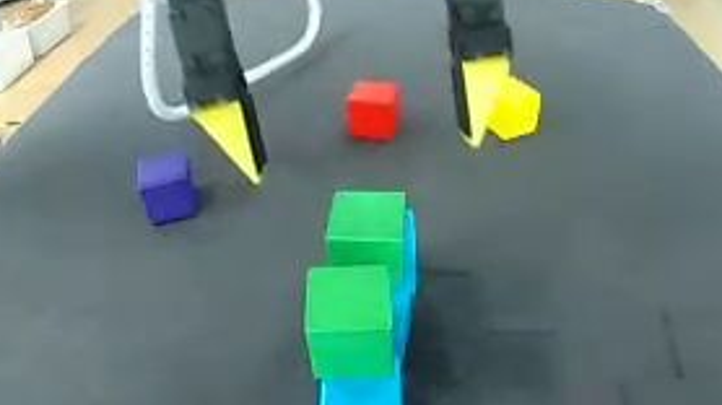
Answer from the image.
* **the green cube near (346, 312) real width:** 1.2 in
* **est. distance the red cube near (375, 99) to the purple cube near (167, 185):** 5.6 in
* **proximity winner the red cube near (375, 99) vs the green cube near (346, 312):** The green cube
